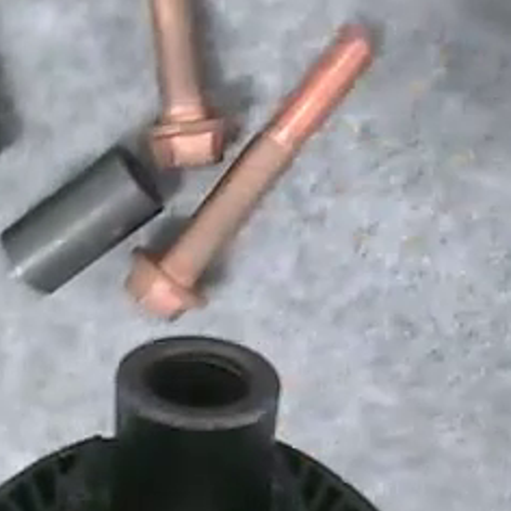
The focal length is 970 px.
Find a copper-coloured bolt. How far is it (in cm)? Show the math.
Position in the image: (163, 282)
Edges: (143, 306), (373, 56)
Apparent size = sqrt((373 - 143)^2 + (306 - 56)^2) = 340 px
Real size ≈ 7.4 cm
Depth = focal length * real size / apparent size = 970 * 7.4 / 340 = 21.1 cm
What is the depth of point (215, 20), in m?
0.22
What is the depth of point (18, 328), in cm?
23.6
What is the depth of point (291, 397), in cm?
23.5
